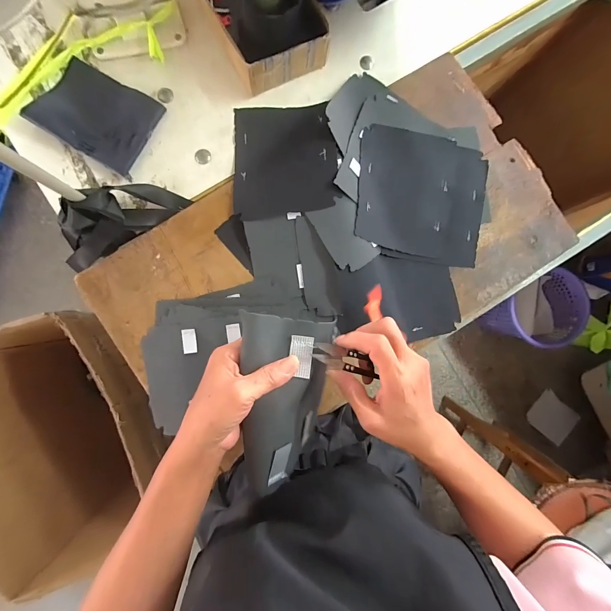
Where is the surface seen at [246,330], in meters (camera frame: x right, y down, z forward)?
(-0.049, 0.020, 0.244)

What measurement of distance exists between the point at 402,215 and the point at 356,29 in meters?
0.343

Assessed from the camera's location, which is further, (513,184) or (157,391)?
(513,184)

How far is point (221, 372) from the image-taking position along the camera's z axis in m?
0.241

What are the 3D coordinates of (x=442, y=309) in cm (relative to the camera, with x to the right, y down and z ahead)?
(22.7, 0.6, 48.9)

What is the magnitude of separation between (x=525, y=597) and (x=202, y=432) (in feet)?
0.798

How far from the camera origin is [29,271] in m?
1.380

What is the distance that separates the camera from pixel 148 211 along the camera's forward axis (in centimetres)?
48.1

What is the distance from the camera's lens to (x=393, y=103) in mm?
497

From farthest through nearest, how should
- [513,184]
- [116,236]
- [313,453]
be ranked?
[513,184], [116,236], [313,453]

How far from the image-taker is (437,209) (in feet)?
1.610

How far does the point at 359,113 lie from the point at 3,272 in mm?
1657

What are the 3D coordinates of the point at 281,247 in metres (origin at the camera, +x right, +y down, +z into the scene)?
(-0.038, -0.091, 0.461)

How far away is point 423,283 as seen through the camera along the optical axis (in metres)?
0.488

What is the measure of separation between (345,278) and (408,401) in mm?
242

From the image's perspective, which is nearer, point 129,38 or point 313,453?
point 313,453

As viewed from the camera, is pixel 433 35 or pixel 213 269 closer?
pixel 213 269

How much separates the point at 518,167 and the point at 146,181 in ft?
2.074

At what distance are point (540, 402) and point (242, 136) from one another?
1.578m

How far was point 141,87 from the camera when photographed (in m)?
0.474

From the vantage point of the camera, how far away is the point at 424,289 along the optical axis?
0.488m

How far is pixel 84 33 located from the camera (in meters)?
0.468

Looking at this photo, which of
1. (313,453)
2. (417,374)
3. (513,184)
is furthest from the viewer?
(513,184)
